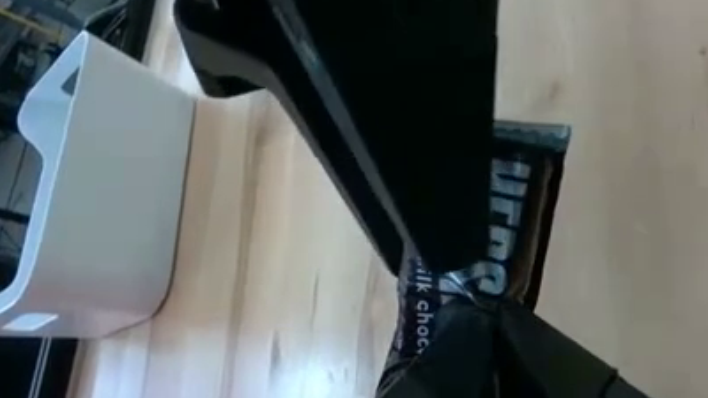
Q1. Tell me whether point (x=662, y=151) is closer to the camera than point (x=176, y=80). True or false?
A1. true

Q2. Tell me whether point (x=328, y=61) is closer to the camera than point (x=119, y=351). True or false?
A2. true

Q3. Tell me whether point (x=547, y=305) is closer to the camera than point (x=170, y=351). True or false?
A3. true

Q4. If I'm looking through this camera, how far away is point (x=446, y=29)?
A4. 9.0 cm

Q5. How long would a straight line from point (x=170, y=351) to point (x=446, y=29) be?
A5. 33.3 cm

Q6. Point (x=328, y=61) is how far from point (x=547, y=305)?
A6. 13.1 cm

